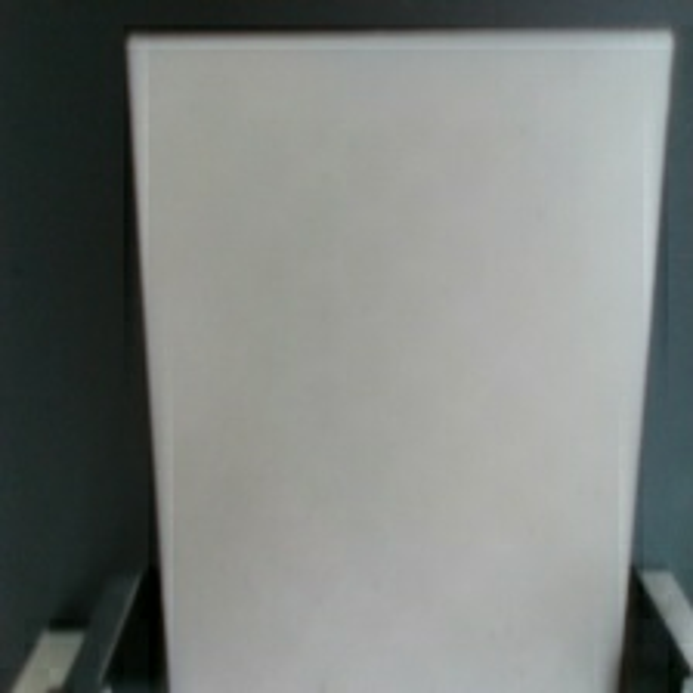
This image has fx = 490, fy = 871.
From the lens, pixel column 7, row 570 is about 5.8 inches away.
